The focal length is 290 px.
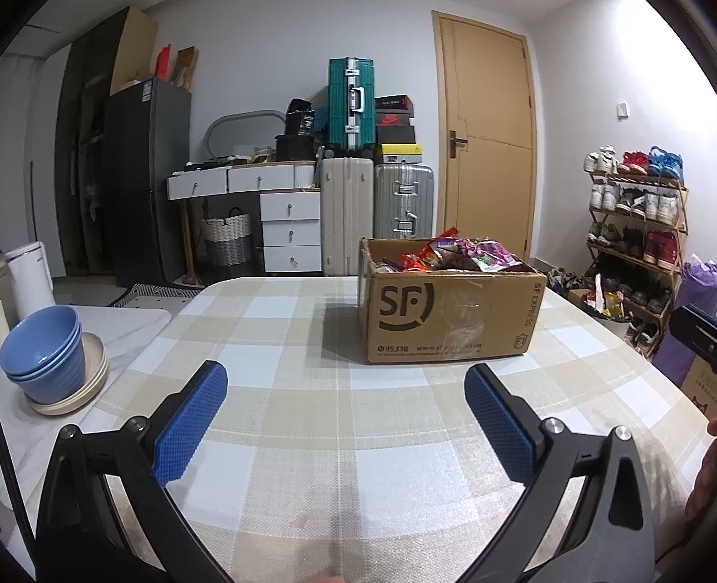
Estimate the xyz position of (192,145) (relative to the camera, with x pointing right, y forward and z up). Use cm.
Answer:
(-129.8, 177.7, 114.4)

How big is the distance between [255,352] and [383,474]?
206mm

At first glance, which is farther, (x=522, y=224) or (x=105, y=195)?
(x=522, y=224)

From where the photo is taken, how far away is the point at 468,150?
208.6cm

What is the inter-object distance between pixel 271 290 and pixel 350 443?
35.2cm

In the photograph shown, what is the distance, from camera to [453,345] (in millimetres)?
300

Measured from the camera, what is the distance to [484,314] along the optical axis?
11.37 inches

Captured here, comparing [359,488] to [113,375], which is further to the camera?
[113,375]

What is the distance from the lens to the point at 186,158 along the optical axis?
1757 millimetres

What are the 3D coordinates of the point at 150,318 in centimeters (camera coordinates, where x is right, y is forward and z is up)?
(-48.7, 54.8, -6.9)

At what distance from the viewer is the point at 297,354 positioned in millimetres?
318

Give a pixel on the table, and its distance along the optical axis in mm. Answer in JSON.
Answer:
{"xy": [307, 407], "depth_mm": 238}

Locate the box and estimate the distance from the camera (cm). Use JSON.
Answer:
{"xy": [452, 314], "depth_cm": 28.8}

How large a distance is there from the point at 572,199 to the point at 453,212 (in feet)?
3.65

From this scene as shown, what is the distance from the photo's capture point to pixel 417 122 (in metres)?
1.96

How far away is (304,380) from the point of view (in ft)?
0.90

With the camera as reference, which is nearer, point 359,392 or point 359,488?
point 359,488

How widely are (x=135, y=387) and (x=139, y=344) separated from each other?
0.30 m

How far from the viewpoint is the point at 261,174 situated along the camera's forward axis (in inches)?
59.86
